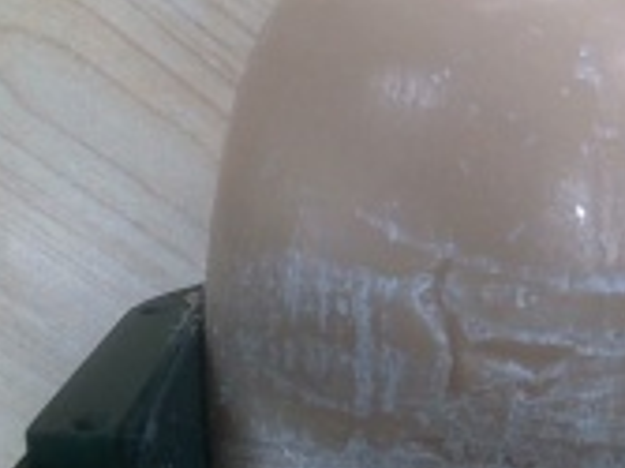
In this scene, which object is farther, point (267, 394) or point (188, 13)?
point (188, 13)

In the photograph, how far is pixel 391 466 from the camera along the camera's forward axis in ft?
0.231

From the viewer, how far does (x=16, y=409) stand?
15.6 centimetres

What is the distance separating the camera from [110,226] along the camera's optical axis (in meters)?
0.142

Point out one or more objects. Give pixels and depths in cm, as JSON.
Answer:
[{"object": "beige oval soap", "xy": [484, 320], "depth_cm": 6.6}]

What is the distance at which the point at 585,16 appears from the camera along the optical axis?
67mm

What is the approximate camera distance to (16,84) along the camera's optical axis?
0.137 metres

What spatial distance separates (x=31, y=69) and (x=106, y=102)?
0.48 inches

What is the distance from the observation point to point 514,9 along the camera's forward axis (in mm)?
67

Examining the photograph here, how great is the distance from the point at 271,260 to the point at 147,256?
7.4 cm

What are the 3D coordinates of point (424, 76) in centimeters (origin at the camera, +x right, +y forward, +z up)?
(0.9, 6.7, 1.3)

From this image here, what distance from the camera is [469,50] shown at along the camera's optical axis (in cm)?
6.7

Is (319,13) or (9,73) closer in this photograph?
(319,13)

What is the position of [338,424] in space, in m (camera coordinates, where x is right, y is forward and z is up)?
(0.002, 0.071, -0.017)

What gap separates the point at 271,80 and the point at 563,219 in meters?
0.030

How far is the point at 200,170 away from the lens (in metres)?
0.135
